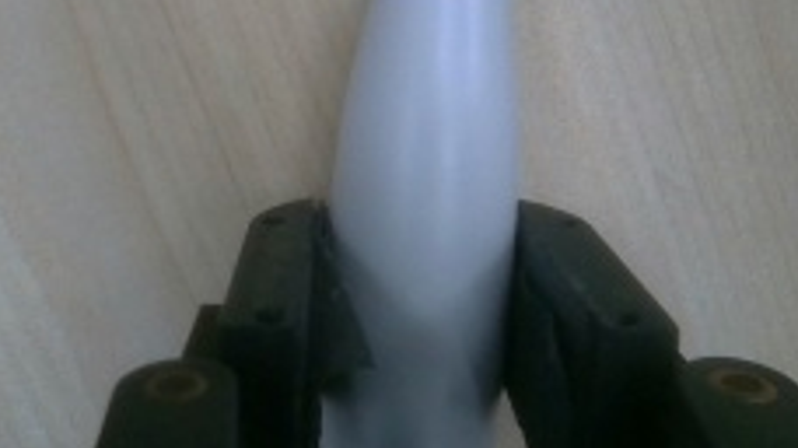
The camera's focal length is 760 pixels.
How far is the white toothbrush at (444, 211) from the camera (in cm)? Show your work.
True size: about 2.1 cm
Edge pixels: (329, 205), (514, 216)
Apparent size = sqrt((514 - 329)^2 + (216 - 205)^2) = 185 px
Depth = focal length * true size / apparent size = 760 * 2.1 / 185 = 8.6 cm
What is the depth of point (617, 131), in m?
0.12
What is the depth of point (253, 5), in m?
0.11
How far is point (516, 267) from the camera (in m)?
0.09
